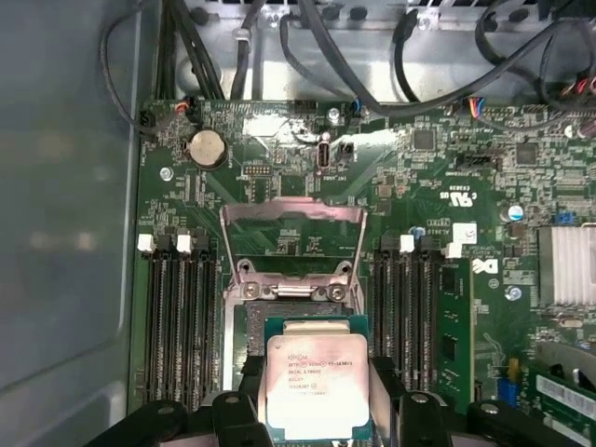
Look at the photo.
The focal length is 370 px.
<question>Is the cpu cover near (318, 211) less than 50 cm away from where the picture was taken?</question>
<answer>Yes.</answer>
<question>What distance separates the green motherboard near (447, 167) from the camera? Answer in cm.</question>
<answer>20.8 cm.</answer>
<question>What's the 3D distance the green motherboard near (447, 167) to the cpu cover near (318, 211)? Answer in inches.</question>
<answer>3.0 in</answer>
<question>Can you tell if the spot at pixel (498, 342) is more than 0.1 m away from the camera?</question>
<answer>Yes.</answer>
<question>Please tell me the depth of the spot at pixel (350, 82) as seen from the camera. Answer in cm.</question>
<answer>That's 17.4 cm.</answer>
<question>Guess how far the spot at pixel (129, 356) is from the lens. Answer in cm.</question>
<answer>20.4 cm or so.</answer>
